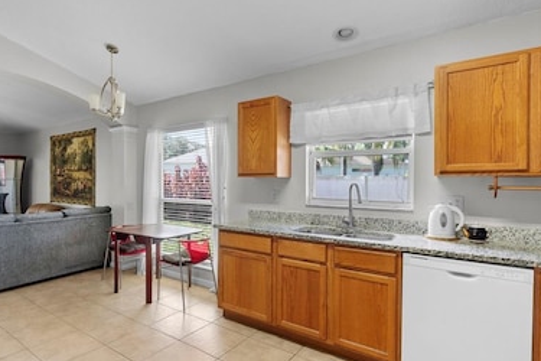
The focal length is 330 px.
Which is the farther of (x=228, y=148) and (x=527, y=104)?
(x=228, y=148)

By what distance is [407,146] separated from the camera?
2863mm

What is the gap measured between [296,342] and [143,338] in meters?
1.23

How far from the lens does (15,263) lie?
11.0ft

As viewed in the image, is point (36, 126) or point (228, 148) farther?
point (36, 126)

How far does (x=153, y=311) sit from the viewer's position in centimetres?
307

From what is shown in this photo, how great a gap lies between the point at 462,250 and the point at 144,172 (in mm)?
3608

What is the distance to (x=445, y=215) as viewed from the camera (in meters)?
2.49

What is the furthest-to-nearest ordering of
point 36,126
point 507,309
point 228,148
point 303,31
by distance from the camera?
point 36,126
point 228,148
point 303,31
point 507,309

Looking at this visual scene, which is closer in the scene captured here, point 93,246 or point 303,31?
point 303,31

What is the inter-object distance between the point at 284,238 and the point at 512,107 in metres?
1.64

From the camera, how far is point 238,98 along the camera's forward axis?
361 centimetres

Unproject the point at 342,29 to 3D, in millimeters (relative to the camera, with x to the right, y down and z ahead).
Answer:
(512, -1168, 2721)

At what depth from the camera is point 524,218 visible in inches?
97.4

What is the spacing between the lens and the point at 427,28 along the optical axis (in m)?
2.66

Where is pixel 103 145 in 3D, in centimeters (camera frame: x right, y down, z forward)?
(-283, -59, 509)

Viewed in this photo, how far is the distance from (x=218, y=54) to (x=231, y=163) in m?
1.16

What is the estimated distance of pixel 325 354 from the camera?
2.54 meters

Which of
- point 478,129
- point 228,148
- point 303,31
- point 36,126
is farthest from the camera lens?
point 36,126

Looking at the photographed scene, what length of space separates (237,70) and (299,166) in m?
1.17

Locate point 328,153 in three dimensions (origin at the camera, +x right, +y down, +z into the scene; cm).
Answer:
(48, -24, 317)

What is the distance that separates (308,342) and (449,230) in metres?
1.31

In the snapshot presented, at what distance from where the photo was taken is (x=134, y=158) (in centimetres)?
444
